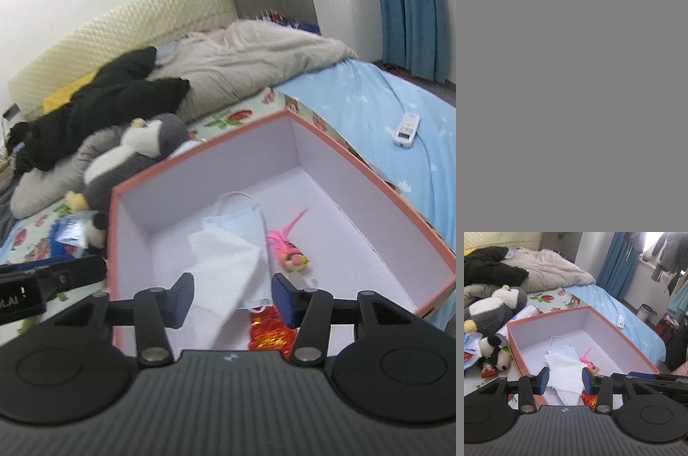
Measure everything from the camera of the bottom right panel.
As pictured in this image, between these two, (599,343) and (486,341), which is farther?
(599,343)

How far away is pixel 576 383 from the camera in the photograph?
324 millimetres

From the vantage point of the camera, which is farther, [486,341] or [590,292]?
[590,292]

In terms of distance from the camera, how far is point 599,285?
7.995 ft

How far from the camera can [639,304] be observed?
2.143m

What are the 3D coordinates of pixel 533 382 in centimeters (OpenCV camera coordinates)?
(-3.4, 3.2, 9.9)

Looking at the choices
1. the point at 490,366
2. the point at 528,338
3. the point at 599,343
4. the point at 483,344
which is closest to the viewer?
the point at 483,344

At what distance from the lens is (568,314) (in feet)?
1.432

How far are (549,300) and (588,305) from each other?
0.911 ft

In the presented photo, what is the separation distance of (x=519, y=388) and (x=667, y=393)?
0.462ft

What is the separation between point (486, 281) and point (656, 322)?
2.421m

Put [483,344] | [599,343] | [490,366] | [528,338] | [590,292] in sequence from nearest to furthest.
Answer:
[483,344], [490,366], [528,338], [599,343], [590,292]

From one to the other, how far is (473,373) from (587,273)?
113.0 centimetres

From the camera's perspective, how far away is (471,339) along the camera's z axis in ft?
0.829

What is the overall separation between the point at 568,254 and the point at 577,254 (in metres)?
0.203

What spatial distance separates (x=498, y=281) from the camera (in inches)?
18.12

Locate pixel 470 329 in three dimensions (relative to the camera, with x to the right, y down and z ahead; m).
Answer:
(-0.307, -0.041, 0.284)

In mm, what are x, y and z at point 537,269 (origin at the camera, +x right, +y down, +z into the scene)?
(-225, -442, 654)

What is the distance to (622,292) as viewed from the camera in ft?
7.250

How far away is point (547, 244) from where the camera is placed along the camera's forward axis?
1.578 m

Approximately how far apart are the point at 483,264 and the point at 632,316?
0.932 meters

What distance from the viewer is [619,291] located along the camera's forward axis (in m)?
2.215

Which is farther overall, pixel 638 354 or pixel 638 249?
pixel 638 249
